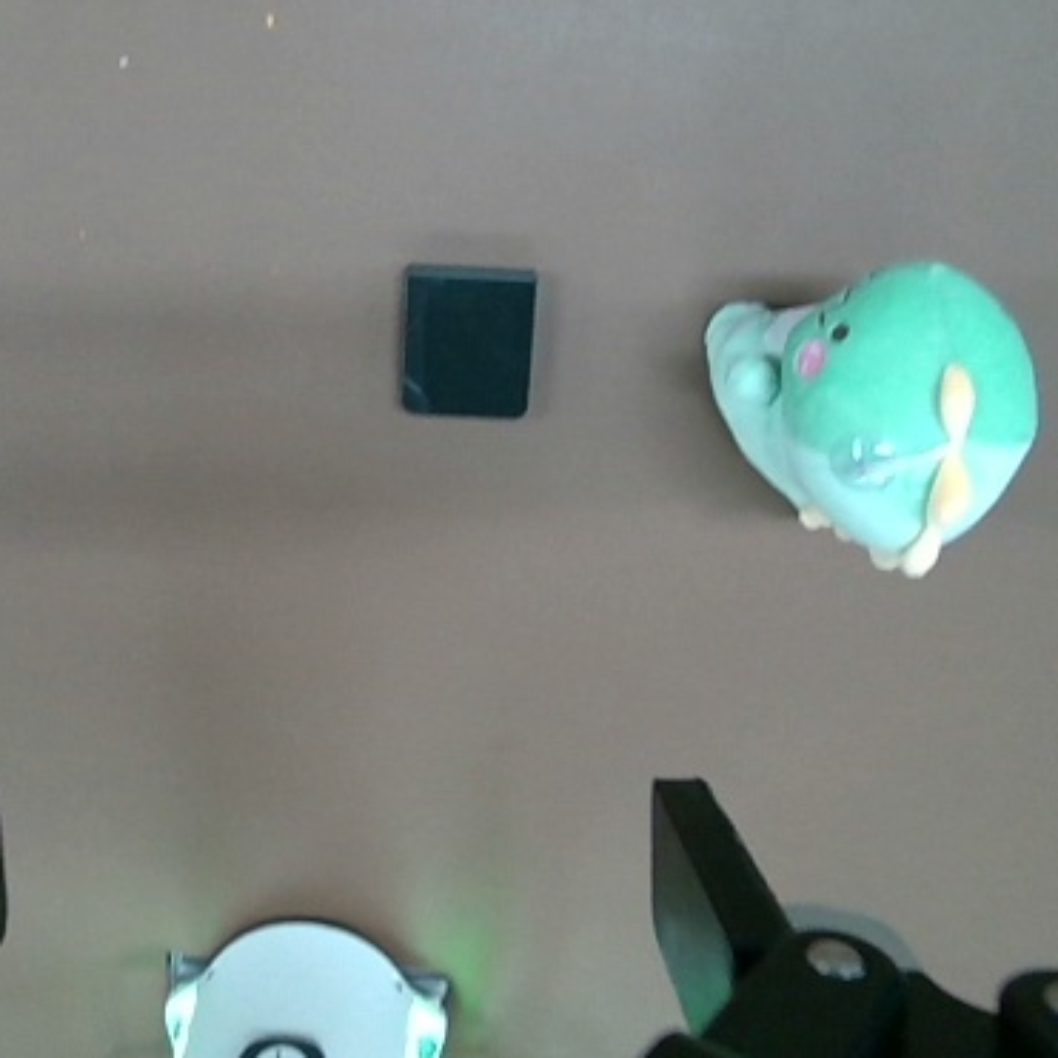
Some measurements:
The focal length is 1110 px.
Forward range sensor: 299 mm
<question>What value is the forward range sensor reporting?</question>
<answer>The forward range sensor is reporting 299 mm.</answer>
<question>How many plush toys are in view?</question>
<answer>Just one</answer>
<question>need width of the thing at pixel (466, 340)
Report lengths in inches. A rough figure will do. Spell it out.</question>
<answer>three inches</answer>
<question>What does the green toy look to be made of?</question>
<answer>It looks to be made of soft, plush fabric.</answer>
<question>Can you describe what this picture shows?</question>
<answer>A green plush toy and a dark, flat square object lie on a grey-brown surface, with black gripper parts and a rounded white device along the bottom edge.</answer>
